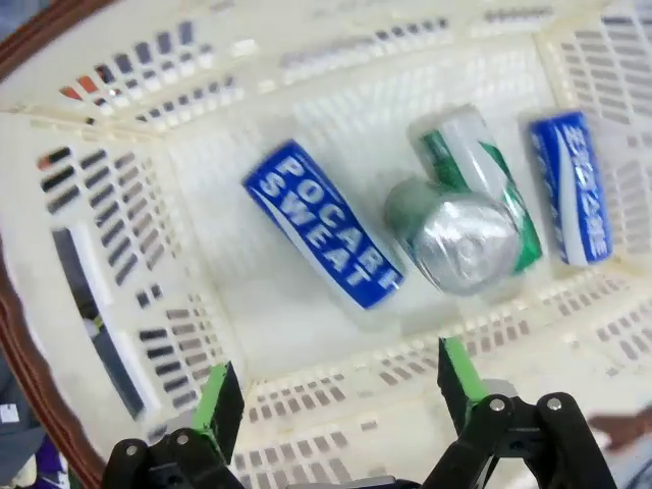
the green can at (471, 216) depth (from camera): 16.2 cm
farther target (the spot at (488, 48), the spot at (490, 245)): The spot at (488, 48)
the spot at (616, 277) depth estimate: 25.5 cm
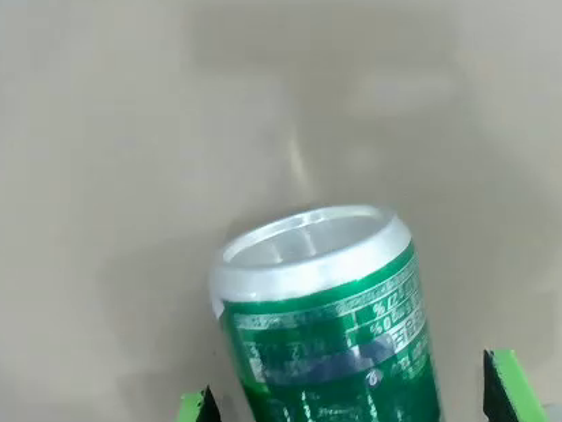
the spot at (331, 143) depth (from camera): 14.8 cm
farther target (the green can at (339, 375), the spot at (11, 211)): The spot at (11, 211)
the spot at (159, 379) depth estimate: 16.3 cm
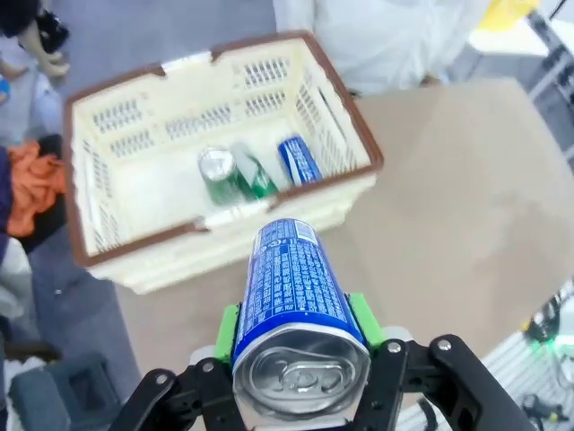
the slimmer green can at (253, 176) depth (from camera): 52.8 cm
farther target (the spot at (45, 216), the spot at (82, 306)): The spot at (82, 306)
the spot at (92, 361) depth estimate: 115.2 cm
